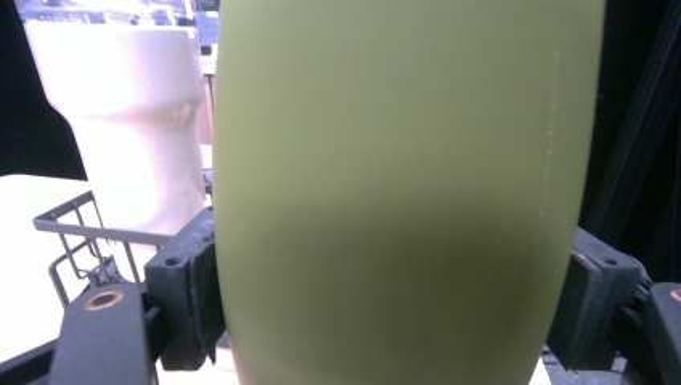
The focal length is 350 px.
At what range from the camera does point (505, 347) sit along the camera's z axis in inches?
2.43

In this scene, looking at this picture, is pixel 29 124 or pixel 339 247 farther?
pixel 29 124

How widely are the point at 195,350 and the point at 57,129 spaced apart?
1564 millimetres

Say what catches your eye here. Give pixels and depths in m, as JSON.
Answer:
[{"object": "green bottle", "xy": [402, 193], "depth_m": 0.052}]

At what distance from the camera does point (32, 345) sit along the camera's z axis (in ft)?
0.913

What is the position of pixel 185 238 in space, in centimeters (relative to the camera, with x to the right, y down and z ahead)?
(-3.6, 1.1, 8.0)

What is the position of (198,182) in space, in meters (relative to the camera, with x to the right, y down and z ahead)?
(-0.112, -0.008, 0.276)

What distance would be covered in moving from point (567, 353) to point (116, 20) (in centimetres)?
25.3

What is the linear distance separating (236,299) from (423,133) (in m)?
0.045

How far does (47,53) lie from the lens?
19.7 centimetres

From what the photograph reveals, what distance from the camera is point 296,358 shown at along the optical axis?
6.4cm

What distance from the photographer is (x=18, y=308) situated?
31.4cm

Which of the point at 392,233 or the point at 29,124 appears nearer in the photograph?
the point at 392,233

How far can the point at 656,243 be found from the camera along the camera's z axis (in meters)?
1.138

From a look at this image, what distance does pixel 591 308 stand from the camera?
0.227 feet

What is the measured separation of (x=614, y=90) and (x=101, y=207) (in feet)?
4.419

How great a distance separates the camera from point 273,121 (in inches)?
2.05
